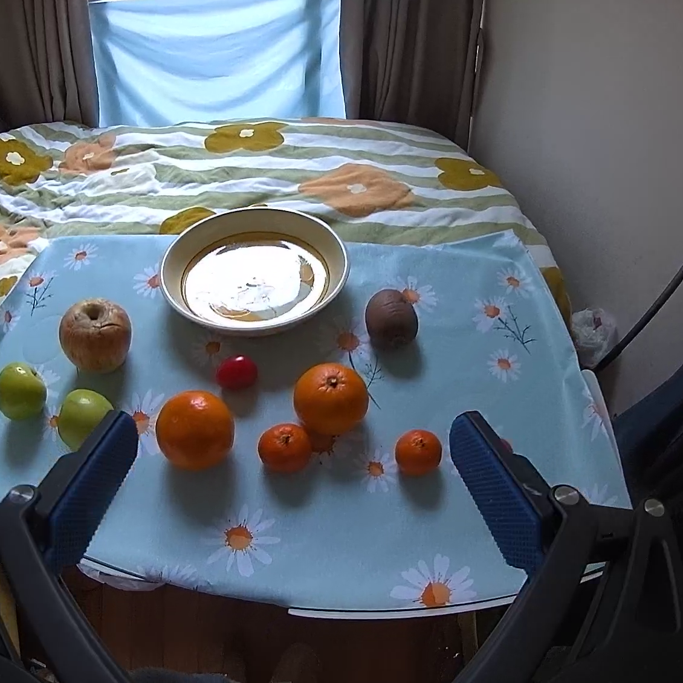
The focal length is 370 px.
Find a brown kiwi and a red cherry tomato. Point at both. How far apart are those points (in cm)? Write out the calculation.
Brown kiwi: at (390, 319), depth ≈ 32.8 cm
Red cherry tomato: at (237, 372), depth ≈ 30.3 cm
Offset in the image plane ≈ 14.1 cm
Depth offset = 32.8 - 30.3 = 2.5 cm
Total distance = sqrt(offset in the image plane^2 + depth offset^2) = sqrt(14.1^2 + 2.5^2) = 14.3 cm
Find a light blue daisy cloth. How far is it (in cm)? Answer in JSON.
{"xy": [321, 532], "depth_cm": 23.2}
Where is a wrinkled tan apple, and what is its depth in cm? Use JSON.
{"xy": [95, 334], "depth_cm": 28.7}
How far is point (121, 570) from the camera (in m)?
0.202
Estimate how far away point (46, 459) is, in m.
0.259
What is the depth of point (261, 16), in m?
1.186
